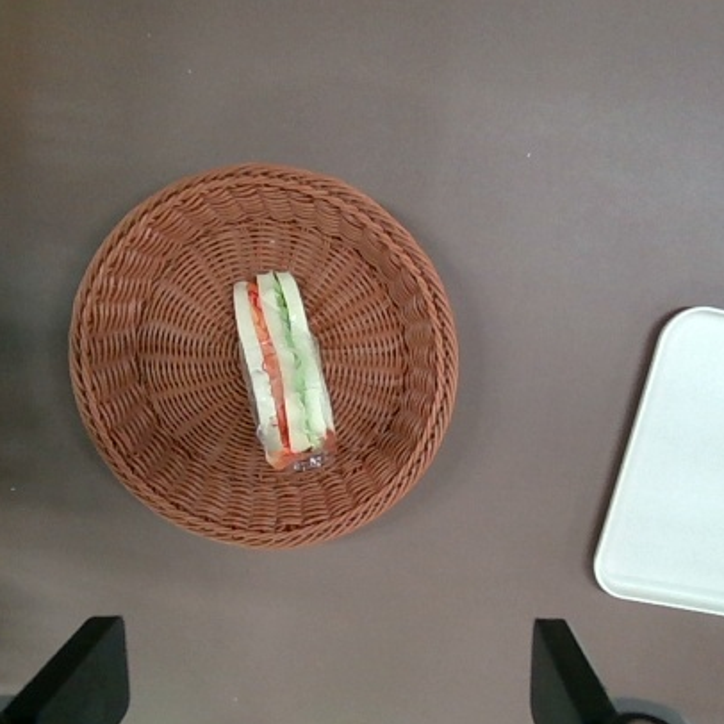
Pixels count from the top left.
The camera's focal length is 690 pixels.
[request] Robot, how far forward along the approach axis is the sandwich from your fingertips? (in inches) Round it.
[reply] around 13 inches
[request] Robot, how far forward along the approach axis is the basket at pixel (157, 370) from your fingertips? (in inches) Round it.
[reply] around 16 inches
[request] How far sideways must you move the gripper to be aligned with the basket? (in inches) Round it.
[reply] 7 inches to the left
